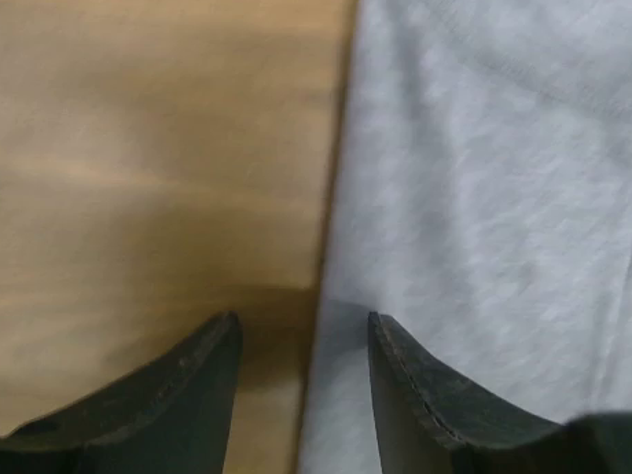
**Question:** Which sits closer to the camera, pixel (x=580, y=287) or pixel (x=366, y=19), in this frame?
**Answer:** Pixel (x=366, y=19).

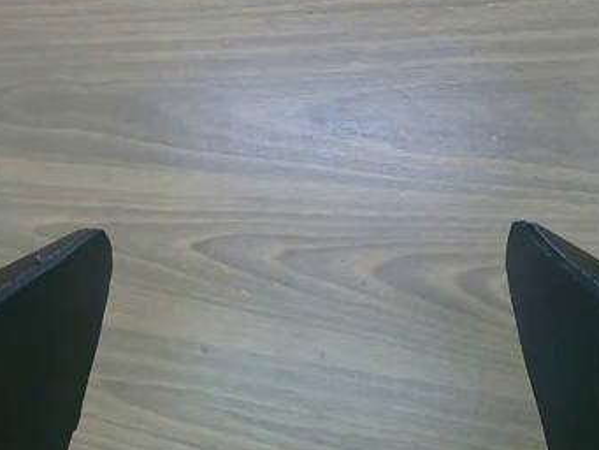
**Question:** Which sits closer to the camera, pixel (x=578, y=406) or pixel (x=441, y=192), in this frame?
**Answer:** Pixel (x=578, y=406).

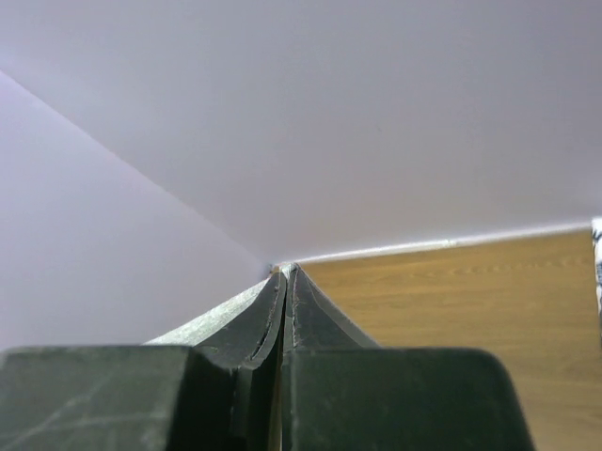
**Question:** Which sits closer to the camera, pixel (x=240, y=226) or pixel (x=184, y=33), in this frame?
**Answer:** Pixel (x=184, y=33).

